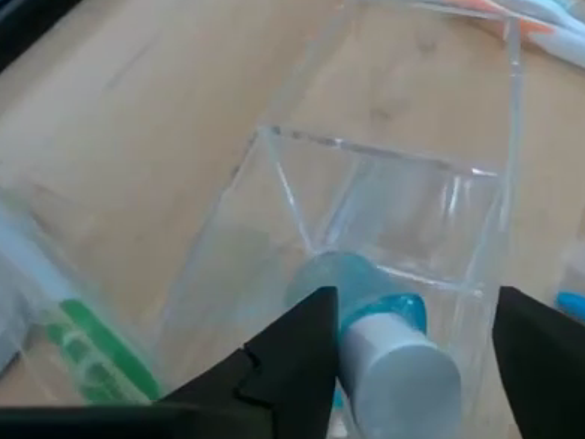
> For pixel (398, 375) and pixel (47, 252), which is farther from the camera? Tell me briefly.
Pixel (47, 252), by depth.
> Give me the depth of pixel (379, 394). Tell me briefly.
Around 82 millimetres.
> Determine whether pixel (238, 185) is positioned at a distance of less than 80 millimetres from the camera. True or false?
False
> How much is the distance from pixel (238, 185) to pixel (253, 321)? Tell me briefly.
~59 millimetres
